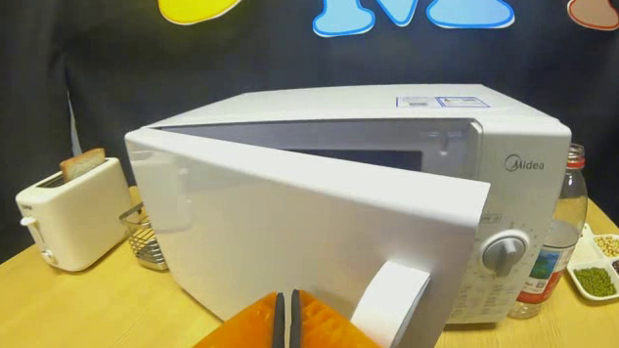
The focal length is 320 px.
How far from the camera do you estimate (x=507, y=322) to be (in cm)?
25.7

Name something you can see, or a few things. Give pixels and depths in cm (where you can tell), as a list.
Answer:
- white toaster (73, 214): 40.6 cm
- small wire basket (142, 234)
- clear bottle (555, 234)
- white microwave (364, 196): 12.1 cm
- round dial (503, 251): 20.0 cm
- wooden counter (52, 342)

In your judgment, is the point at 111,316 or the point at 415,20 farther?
the point at 415,20

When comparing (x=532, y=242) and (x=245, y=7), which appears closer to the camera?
(x=532, y=242)

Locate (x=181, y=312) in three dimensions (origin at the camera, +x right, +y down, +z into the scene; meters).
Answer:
(-0.152, 0.193, 0.332)

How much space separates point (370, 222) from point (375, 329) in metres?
0.048

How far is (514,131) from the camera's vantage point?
16.9cm

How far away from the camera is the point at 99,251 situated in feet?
1.480

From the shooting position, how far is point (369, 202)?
120 mm

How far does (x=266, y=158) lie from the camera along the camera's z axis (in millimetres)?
165

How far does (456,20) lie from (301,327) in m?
0.536

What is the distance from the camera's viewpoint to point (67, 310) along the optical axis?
32.2 cm

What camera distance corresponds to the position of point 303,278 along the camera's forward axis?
0.161 meters

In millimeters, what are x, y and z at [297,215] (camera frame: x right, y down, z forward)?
(-5, 22, 147)

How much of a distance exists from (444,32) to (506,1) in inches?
5.41

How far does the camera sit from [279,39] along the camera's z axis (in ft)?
1.838

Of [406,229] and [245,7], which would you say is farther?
[245,7]

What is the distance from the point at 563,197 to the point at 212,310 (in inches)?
24.23
